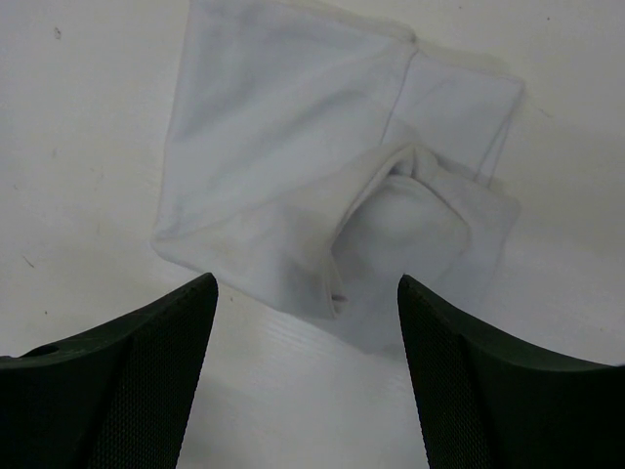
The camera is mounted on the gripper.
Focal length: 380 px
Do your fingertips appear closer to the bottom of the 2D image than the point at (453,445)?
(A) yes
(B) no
B
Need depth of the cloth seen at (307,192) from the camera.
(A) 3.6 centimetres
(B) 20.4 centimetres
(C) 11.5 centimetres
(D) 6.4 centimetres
B
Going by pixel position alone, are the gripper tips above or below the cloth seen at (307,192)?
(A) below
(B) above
A
